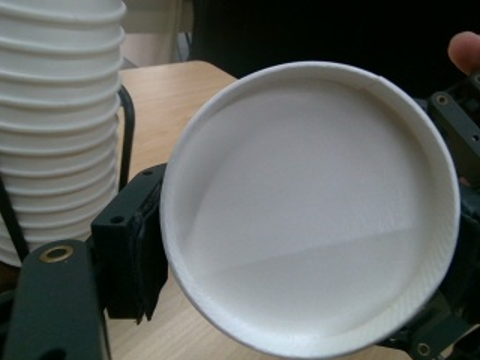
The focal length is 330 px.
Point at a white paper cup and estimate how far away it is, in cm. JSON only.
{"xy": [309, 206], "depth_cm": 8.1}
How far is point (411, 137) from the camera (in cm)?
7.9
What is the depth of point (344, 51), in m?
1.140
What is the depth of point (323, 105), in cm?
7.9
